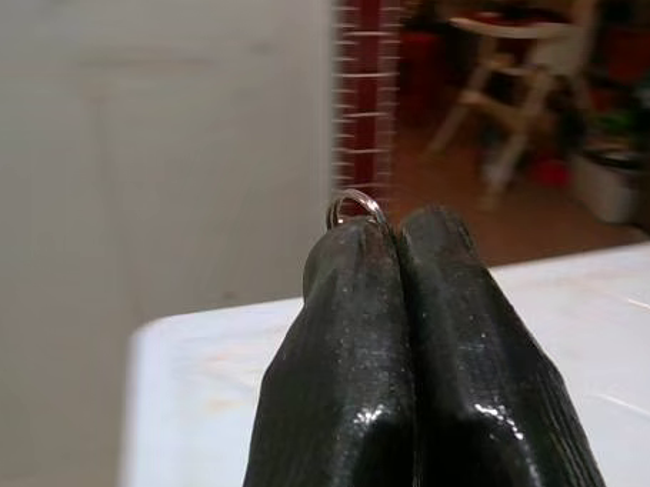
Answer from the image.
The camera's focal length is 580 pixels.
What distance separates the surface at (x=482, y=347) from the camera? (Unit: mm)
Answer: Roughly 62 mm.
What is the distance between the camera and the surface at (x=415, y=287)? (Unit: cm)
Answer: Roughly 7.5 cm.
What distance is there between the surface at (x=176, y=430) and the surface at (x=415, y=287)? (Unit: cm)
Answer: Roughly 26.6 cm.
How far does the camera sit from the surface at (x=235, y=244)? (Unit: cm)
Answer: Roughly 83.5 cm.
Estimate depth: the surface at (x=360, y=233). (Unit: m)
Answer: Roughly 0.085 m.
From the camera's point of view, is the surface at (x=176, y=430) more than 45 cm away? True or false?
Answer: False.
